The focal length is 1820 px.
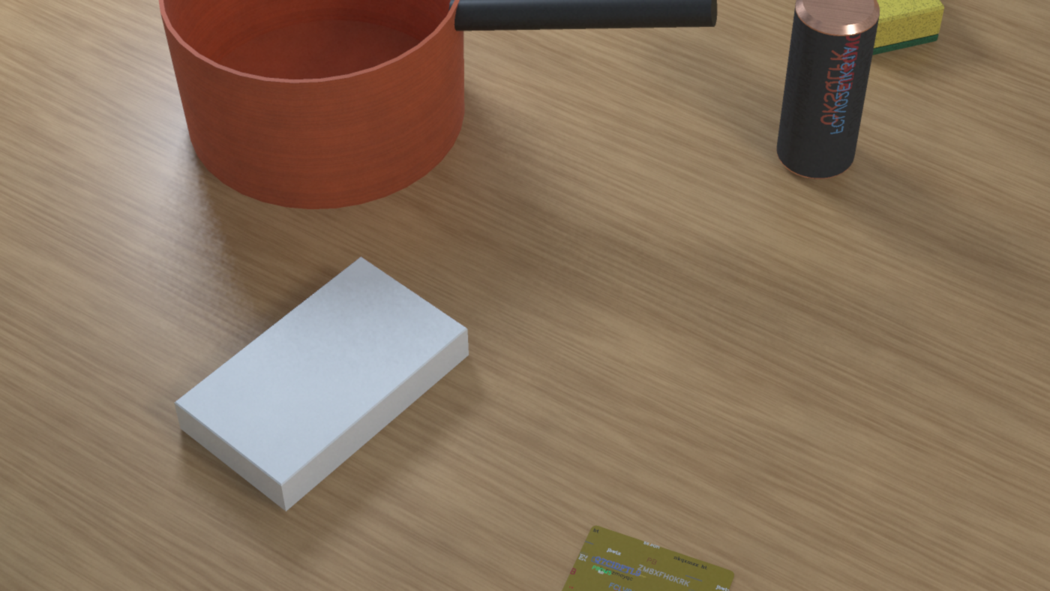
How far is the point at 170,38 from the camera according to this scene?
1171mm

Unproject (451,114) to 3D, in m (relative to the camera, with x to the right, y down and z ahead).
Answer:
(-0.050, -0.122, 1.232)

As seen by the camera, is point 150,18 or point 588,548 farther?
point 150,18

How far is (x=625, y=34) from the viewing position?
1335 mm

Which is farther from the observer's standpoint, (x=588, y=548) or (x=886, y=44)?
(x=886, y=44)

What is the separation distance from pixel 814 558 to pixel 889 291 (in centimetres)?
21.4

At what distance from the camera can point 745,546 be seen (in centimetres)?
103.7

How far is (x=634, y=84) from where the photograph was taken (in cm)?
129.8

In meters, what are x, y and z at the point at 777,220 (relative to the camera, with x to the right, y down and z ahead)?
(0.167, -0.049, 1.207)

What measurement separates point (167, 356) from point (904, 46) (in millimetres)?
573

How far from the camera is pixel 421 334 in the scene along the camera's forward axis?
1.109 meters

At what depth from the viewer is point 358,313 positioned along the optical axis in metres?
1.121

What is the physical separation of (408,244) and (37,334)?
242mm

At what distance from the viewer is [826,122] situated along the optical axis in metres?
1.189

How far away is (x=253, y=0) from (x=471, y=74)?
16.5 cm

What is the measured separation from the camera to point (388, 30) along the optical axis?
133.4 centimetres

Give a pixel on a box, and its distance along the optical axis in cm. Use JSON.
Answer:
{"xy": [322, 382], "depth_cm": 108.5}

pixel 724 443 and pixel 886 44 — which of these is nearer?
pixel 724 443
